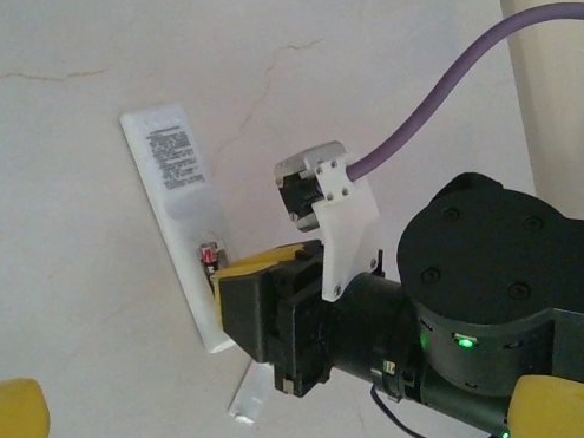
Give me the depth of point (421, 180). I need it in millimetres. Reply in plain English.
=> The z-distance from the camera to point (421, 180) is 537 mm.
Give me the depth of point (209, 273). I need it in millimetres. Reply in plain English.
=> The z-distance from the camera to point (209, 273) is 330 mm.
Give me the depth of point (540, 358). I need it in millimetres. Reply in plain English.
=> The z-distance from the camera to point (540, 358) is 159 mm.
